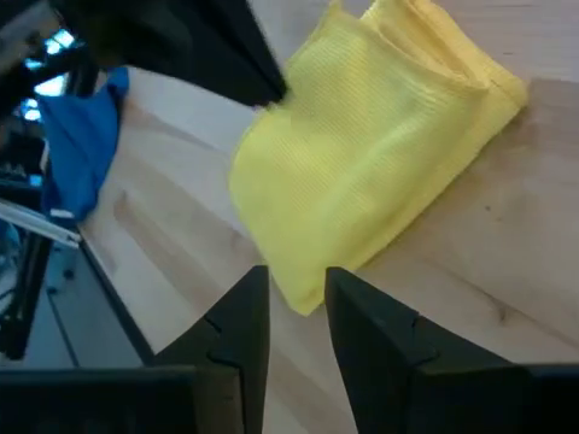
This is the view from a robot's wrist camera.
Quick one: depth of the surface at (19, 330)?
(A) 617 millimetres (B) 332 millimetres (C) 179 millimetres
A
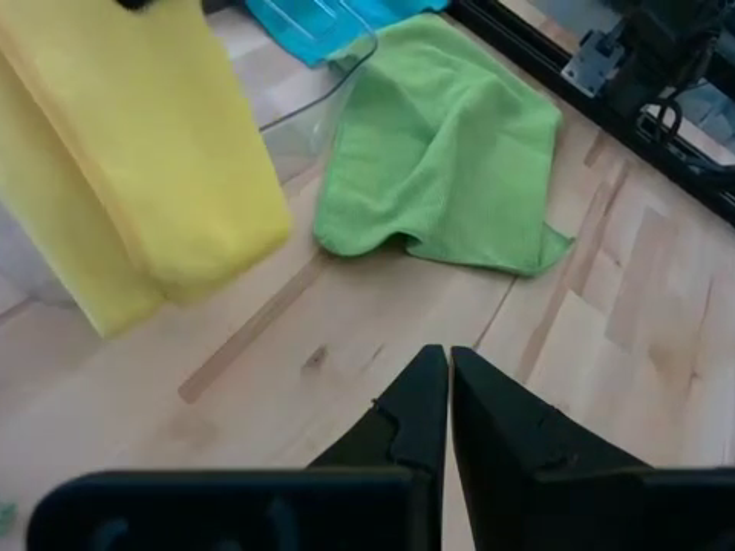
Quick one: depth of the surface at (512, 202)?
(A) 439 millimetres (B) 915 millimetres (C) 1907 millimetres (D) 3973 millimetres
A
